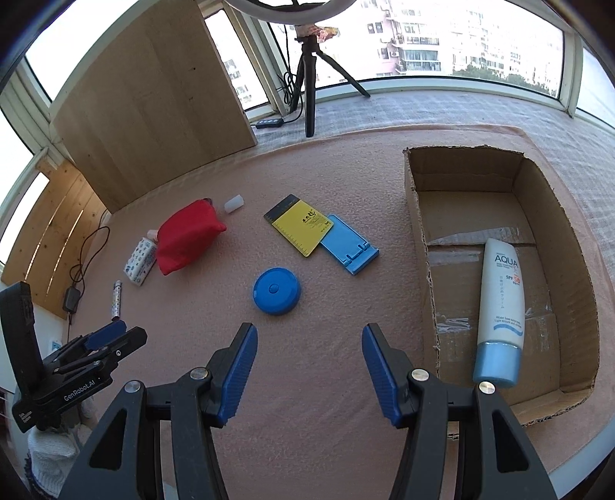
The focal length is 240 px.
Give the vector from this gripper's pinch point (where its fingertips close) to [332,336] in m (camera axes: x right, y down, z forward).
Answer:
(0.021, 0.028, 0.084)

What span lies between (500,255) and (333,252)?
17.4 centimetres

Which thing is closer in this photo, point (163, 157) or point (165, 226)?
point (165, 226)

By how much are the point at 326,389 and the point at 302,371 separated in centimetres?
2.8

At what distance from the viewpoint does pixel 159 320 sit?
28.5 cm

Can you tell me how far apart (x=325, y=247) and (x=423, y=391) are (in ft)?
0.663

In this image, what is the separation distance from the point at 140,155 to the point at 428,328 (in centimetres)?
63.7

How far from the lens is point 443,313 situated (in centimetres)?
18.7

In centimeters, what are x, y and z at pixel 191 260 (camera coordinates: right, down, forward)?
(-15.3, -0.9, 28.2)

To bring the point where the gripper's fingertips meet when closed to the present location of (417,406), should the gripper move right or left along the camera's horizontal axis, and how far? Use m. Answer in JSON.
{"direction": "right", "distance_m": 0.035}

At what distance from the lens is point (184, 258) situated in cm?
27.5

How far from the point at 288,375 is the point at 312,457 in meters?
0.084

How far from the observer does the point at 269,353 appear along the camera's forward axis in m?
0.222

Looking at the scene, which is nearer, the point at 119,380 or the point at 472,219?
the point at 472,219

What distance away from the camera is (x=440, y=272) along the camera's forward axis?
0.672 ft

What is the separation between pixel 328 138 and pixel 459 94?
1.208ft

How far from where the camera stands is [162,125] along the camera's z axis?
0.366 m

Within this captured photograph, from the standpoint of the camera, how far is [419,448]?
0.140 ft

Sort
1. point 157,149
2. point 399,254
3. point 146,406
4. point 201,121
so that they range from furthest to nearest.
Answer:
1. point 157,149
2. point 201,121
3. point 399,254
4. point 146,406

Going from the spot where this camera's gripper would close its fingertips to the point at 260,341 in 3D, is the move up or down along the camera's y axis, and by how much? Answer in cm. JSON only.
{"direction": "down", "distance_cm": 3.9}

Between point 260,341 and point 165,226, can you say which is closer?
point 260,341

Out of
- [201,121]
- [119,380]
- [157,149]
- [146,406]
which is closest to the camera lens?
[146,406]

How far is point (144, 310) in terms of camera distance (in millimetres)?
305

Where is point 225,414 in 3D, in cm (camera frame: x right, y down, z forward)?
(-2.8, 4.9, 6.5)

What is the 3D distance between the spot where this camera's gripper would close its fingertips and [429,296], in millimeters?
84

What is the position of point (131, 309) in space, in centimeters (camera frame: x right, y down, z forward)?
(-30.3, 7.2, 31.7)

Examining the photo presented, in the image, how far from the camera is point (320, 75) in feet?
1.366
